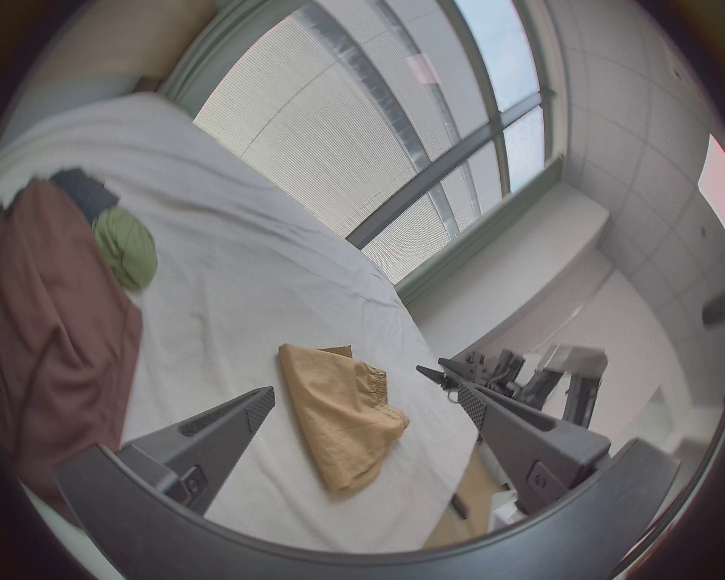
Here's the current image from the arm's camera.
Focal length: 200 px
> How far away does the spot at (484, 202) sit from the point where this was shot, in m? Return JSON.
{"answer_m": 1.72}
> Determine the distance from the spot at (518, 312) to the spot at (220, 299). Use m. Return JSON.
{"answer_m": 2.39}
> Could you tell me how far apart the spot at (426, 315) and the spot at (471, 255) really are, in m? Return JSON.
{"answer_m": 0.85}
> From where the camera sits, does the spot at (310, 126) lie nearer than the spot at (466, 306)? Return JSON.
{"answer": true}
> The spot at (426, 315) — depth, in m? Return JSON.
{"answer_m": 2.16}
> which is deeper the spot at (220, 299) or the spot at (518, 312)
Return JSON.
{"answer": "spot at (518, 312)"}
